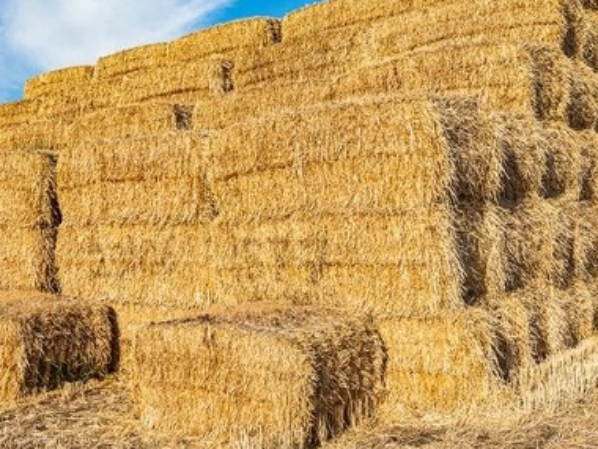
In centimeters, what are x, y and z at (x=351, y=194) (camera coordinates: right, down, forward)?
(51, -30, 721)

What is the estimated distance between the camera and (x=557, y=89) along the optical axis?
9.62 m

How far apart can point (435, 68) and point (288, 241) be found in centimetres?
342

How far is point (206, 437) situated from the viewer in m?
6.25

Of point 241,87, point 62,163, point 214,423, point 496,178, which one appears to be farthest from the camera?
point 241,87

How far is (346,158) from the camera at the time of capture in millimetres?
7222

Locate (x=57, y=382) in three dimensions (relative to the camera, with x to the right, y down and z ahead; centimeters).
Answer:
(-265, 171, 824)

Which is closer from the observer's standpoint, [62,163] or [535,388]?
[535,388]

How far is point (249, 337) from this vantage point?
237 inches

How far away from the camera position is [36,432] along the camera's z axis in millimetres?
6614

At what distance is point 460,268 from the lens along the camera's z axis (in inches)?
272

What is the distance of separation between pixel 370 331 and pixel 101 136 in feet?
28.5

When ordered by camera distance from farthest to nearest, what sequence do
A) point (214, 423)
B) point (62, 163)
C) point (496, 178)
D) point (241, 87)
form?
point (241, 87) > point (62, 163) > point (496, 178) > point (214, 423)

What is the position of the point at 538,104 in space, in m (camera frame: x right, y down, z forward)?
(3.00, -1.50, 9.31)

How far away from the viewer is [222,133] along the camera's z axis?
8.15 meters

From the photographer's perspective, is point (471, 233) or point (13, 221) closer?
point (471, 233)

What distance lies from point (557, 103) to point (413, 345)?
456cm

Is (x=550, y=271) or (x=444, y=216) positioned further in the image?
(x=550, y=271)

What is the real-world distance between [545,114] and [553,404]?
14.3 ft

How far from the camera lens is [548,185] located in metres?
9.12

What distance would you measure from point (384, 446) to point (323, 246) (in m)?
2.23

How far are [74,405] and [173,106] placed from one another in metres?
6.63

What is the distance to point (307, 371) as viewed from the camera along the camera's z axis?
18.9 ft
